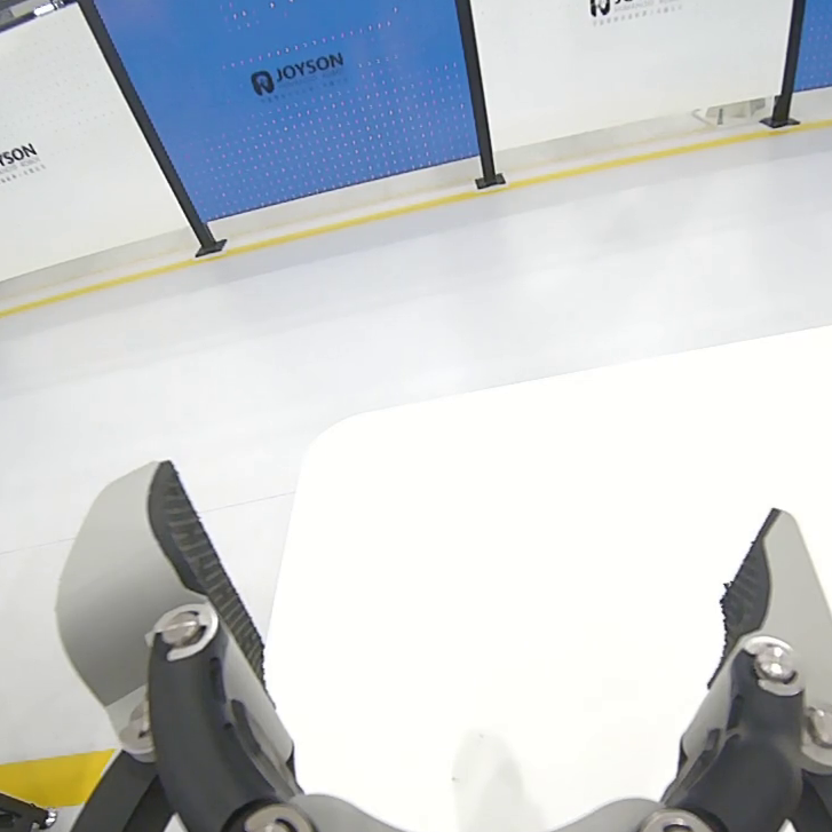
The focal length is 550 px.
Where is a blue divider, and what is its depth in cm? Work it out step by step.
Pixel: (291, 66)
Endpoints: (144, 102), (457, 25)
Apparent size = √((457 - 144)² + (102 - 25)²) = 322 px
Actual size ≈ 135.4 cm
Distance from the camera = focal length × actual size / apparent size = 550 × 135.4 / 322 = 231.3 cm
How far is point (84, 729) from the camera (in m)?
1.10
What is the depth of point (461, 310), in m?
1.91
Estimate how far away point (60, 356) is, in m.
2.26
